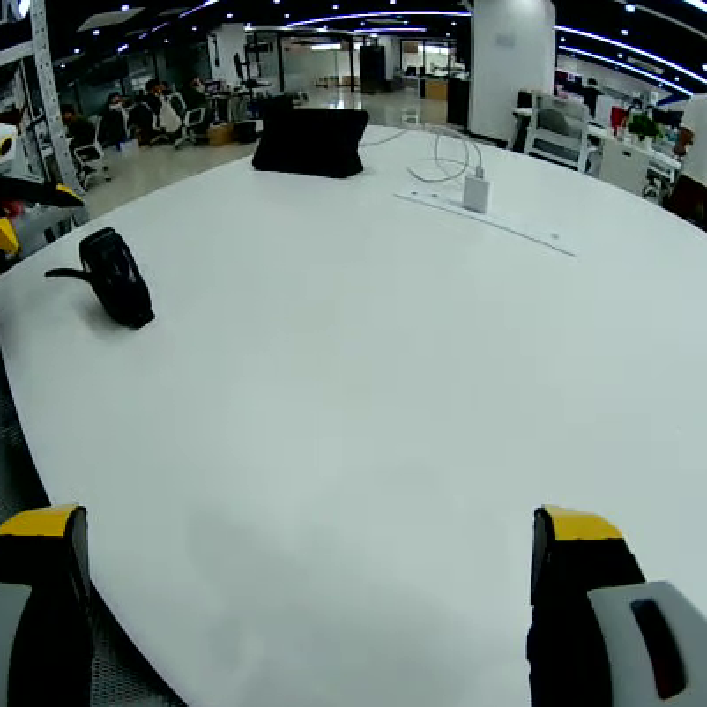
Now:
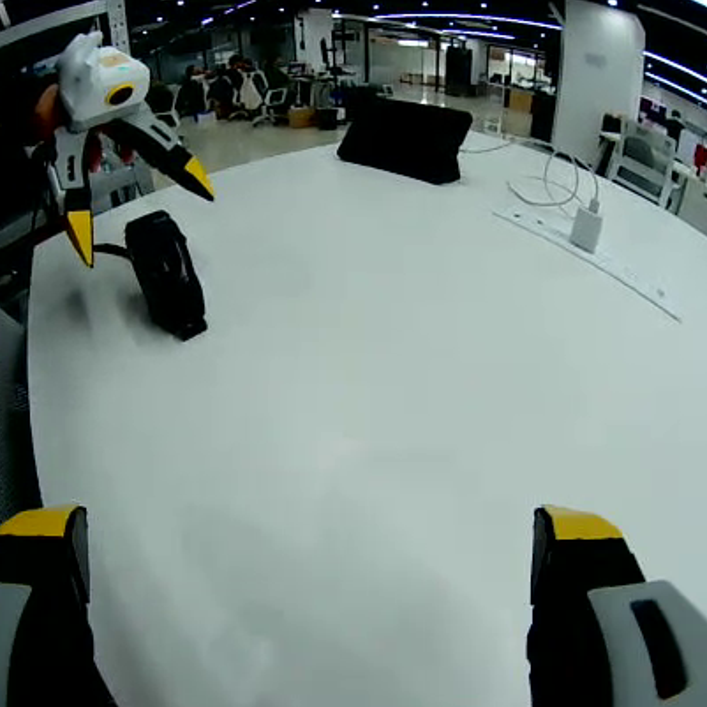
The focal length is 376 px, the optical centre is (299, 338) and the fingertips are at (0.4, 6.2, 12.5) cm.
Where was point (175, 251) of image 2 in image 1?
[123, 257]
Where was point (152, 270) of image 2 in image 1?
[106, 276]
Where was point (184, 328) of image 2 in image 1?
[136, 318]
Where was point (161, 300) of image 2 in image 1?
[116, 300]
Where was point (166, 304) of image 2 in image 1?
[118, 301]
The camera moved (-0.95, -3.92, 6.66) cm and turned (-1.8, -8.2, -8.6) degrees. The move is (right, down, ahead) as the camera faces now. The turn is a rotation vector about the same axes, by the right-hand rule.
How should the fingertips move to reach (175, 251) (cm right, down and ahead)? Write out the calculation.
Match in image 1: (123, 257)
Lens distortion: too large to triangulate
Depth ≈ 27.8 cm
Right of the camera ≈ -9.7 cm
Down from the camera ≈ -6.9 cm
Offset = (right, down, depth) − fingertips = (-9.7, -6.9, 27.8) − (0.4, 6.2, 12.5) = (-10.1, -13.1, 15.3) cm
Would the fingertips close on that exact spot? no
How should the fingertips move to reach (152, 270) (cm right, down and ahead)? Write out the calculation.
Match in image 1: (106, 276)
Lens distortion: too large to triangulate
Depth ≈ 27.5 cm
Right of the camera ≈ -11.5 cm
Down from the camera ≈ -5.4 cm
Offset = (right, down, depth) − fingertips = (-11.5, -5.4, 27.5) − (0.4, 6.2, 12.5) = (-11.9, -11.6, 15.0) cm
Would the fingertips close on that exact spot? no
